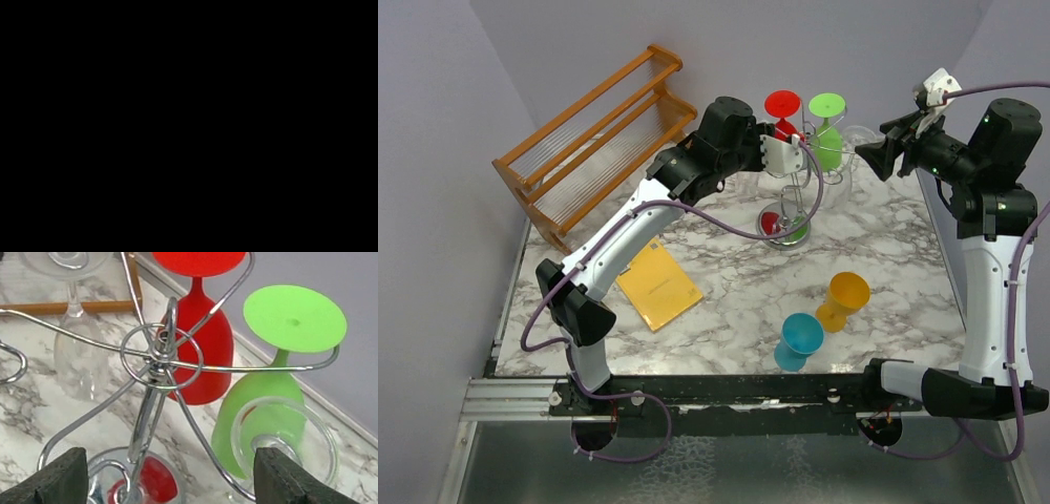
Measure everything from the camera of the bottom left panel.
### Determine if the end effector, advanced 50 mm along its pointing direction, would still be short of the rack at pixel (147,399).
Yes

### lateral offset of the rack at pixel (147,399) from the gripper fingers?
Roughly 23 mm to the left for the rack at pixel (147,399).

